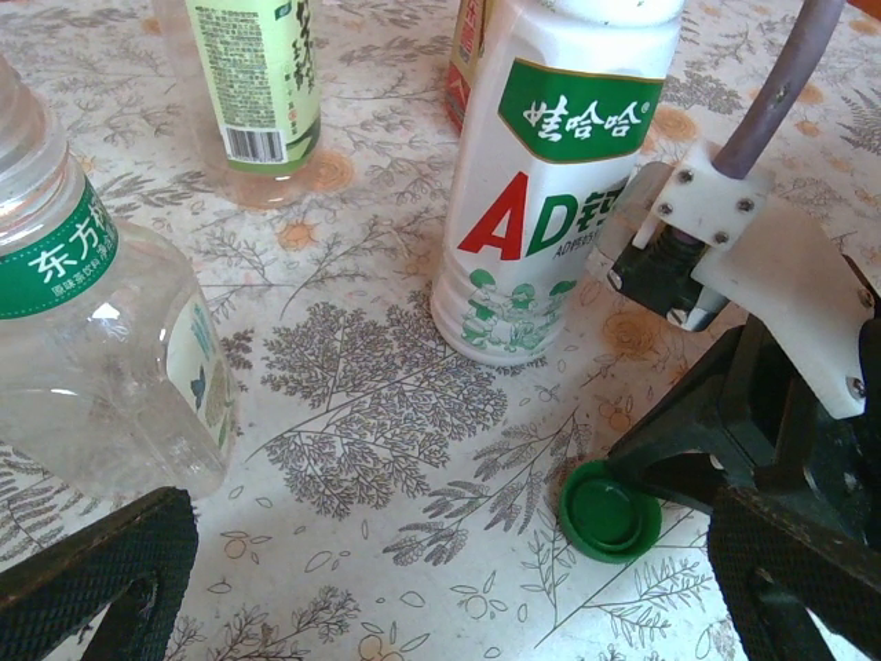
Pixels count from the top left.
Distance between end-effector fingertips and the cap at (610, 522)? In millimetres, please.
148
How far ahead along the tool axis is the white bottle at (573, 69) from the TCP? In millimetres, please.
85
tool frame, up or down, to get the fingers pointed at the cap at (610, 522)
down
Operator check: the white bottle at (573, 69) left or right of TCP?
right
